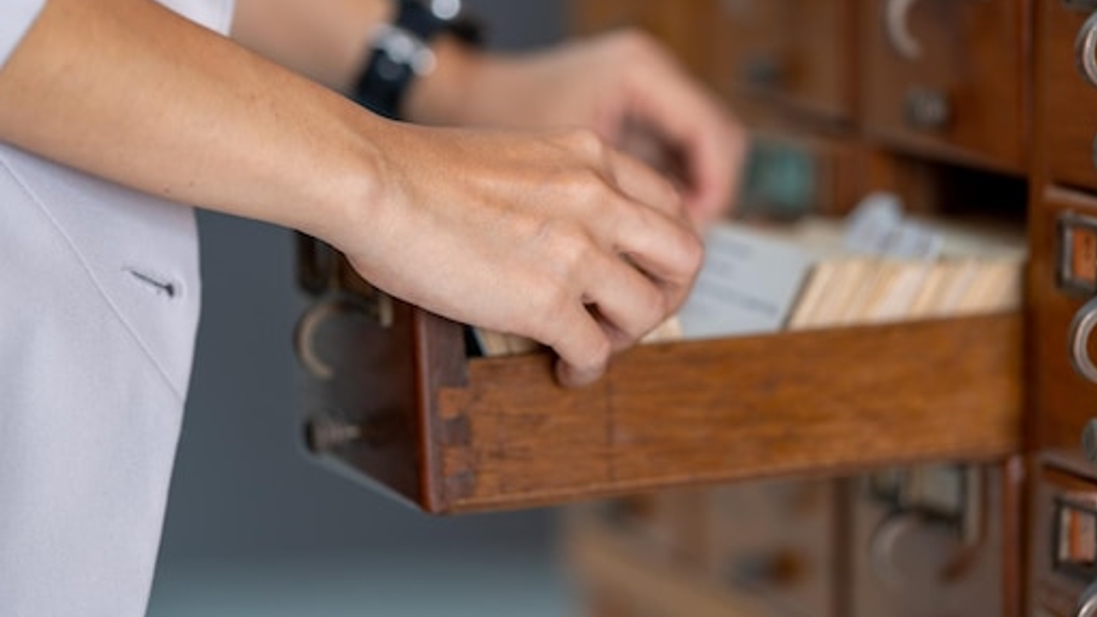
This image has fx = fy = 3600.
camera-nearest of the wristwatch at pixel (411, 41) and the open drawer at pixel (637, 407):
The open drawer
